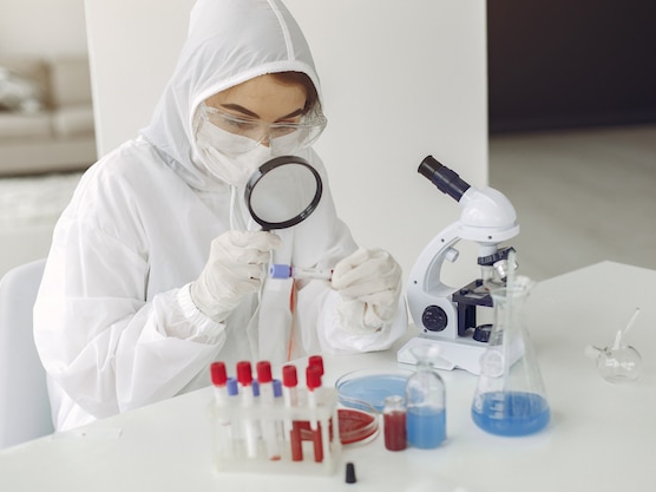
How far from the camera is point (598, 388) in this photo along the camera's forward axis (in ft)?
4.59

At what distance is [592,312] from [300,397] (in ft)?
2.60

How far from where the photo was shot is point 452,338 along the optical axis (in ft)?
5.12

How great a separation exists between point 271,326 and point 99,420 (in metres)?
0.52

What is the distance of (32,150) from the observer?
286 inches

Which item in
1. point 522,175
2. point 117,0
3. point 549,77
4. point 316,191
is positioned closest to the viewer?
point 316,191

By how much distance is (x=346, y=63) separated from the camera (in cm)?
301

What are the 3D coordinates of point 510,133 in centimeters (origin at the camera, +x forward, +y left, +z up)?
(794, -164, 101)

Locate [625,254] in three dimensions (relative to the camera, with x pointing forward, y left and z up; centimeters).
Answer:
(446, -150, -4)

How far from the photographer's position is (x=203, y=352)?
1.54 metres

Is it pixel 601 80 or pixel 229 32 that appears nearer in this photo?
pixel 229 32

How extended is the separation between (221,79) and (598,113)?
22.7 ft

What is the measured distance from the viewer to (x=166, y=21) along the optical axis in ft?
9.13

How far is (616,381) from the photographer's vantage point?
142 cm

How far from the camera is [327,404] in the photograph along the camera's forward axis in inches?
45.4

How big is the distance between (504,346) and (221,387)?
399 mm

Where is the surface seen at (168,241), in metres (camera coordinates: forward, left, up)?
(1.72, 0.31, 0.01)

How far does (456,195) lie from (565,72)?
6.79 meters

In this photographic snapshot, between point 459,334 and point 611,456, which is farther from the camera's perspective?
point 459,334

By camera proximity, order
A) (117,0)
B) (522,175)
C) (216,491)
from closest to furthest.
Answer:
(216,491), (117,0), (522,175)

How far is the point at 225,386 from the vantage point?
1.17 meters

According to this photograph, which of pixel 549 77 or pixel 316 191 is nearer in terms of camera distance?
pixel 316 191

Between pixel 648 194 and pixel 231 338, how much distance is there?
14.4ft
